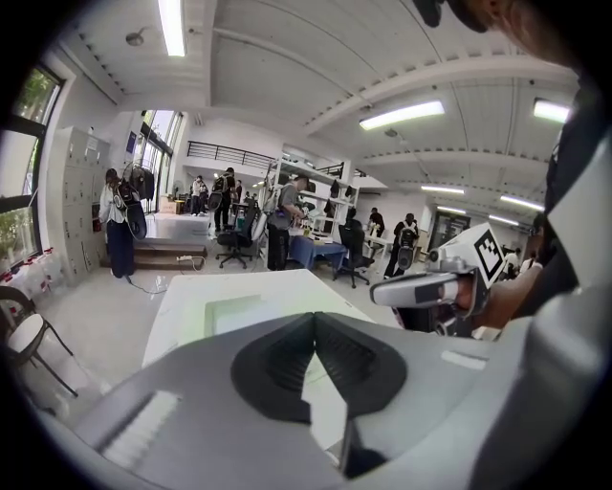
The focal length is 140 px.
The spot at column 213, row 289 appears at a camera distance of 19.7 inches.
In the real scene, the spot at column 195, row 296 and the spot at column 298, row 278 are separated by 19.0 inches, point to point.
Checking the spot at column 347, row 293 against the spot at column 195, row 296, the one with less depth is the spot at column 195, row 296.
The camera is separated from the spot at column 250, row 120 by 81.8 inches.
